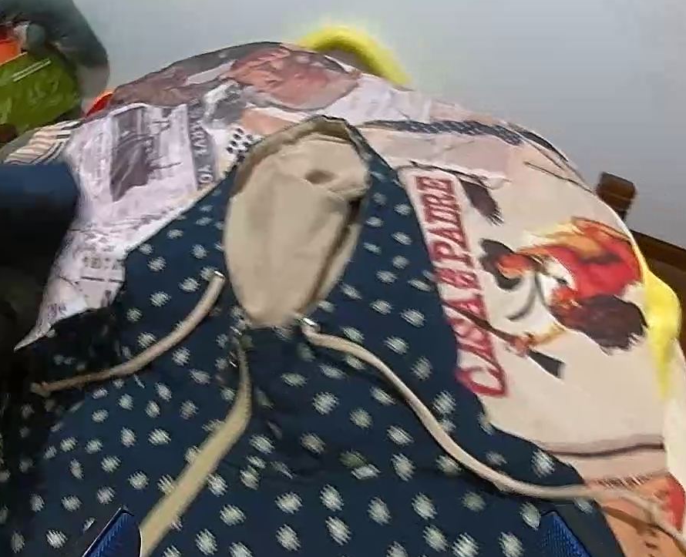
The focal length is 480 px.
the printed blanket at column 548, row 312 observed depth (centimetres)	35.2
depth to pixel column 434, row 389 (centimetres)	26.0
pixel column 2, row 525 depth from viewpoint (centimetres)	21.2
